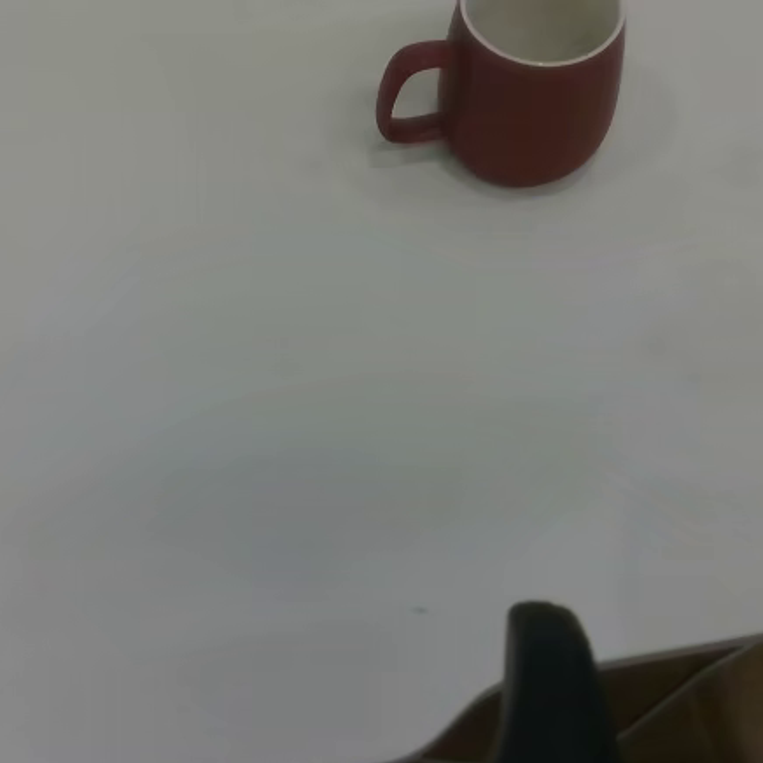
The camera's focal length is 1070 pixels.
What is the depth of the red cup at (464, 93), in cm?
53.5
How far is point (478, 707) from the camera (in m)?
0.460
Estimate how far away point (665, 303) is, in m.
0.546
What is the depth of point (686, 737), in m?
1.217
